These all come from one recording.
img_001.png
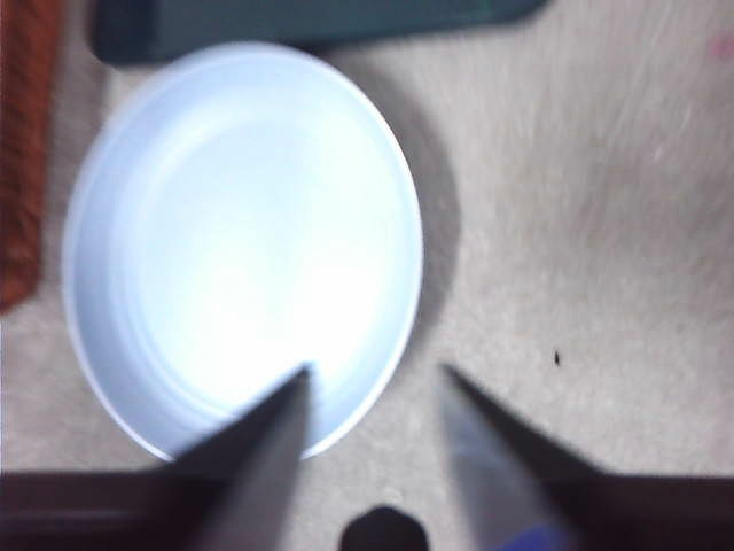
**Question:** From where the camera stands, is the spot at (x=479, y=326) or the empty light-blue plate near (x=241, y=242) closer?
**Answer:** spot at (x=479, y=326)

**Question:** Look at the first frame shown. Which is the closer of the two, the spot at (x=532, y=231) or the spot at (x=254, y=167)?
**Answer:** spot at (x=532, y=231)

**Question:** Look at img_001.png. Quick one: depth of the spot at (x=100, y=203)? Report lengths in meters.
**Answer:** 0.268

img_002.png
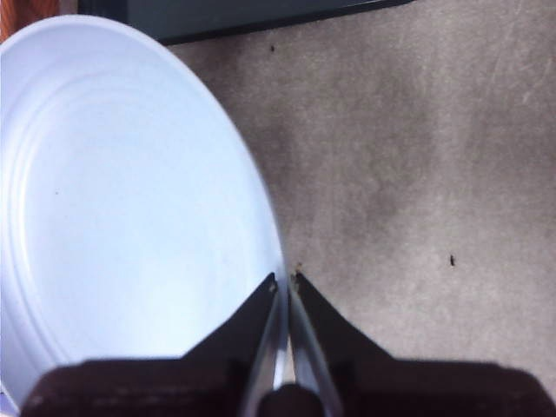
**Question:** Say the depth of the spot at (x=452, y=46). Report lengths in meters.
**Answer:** 0.209

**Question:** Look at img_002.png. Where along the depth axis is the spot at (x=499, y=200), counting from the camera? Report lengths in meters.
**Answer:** 0.199

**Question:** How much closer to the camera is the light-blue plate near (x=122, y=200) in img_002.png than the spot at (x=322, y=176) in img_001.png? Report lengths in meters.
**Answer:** 0.068

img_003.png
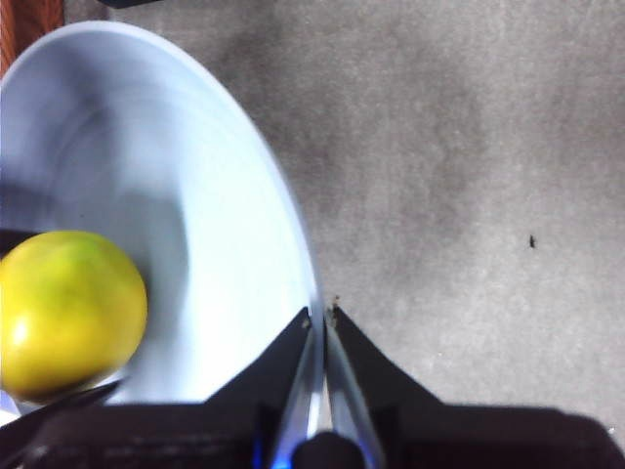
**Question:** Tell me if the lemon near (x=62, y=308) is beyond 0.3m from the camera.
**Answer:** No

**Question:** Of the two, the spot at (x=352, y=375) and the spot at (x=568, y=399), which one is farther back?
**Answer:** spot at (x=568, y=399)

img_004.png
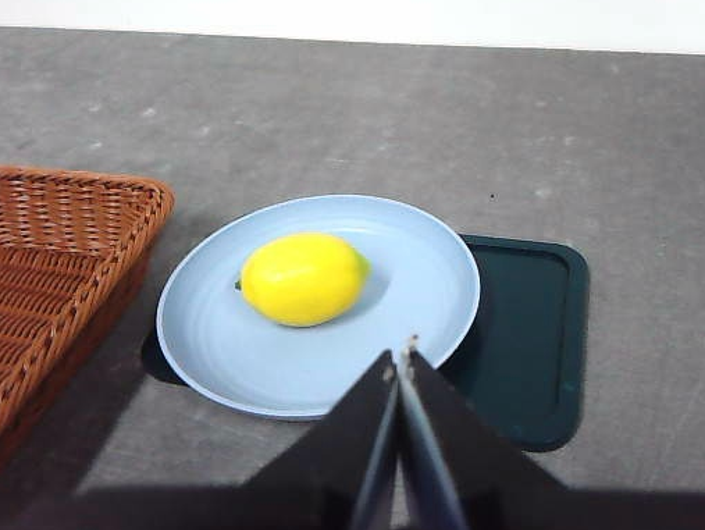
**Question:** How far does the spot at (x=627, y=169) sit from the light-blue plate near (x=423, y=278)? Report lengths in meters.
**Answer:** 0.224

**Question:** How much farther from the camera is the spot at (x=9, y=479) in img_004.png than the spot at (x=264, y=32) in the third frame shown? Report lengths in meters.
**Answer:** 0.108

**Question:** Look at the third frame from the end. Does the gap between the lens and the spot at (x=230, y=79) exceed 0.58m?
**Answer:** No

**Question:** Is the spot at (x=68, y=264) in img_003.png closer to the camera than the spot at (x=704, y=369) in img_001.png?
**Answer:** Yes

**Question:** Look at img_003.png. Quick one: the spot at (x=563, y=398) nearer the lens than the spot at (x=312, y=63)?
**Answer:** Yes

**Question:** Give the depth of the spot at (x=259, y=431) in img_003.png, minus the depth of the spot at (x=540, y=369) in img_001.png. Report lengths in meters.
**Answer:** -0.150

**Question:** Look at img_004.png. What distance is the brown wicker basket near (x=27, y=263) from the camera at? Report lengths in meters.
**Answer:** 0.481

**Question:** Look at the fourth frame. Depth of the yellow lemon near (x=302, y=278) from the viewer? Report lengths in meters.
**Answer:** 0.367

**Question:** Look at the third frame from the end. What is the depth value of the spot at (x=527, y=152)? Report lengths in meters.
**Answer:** 0.195

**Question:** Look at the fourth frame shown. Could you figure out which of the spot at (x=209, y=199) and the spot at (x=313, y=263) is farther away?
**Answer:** spot at (x=209, y=199)

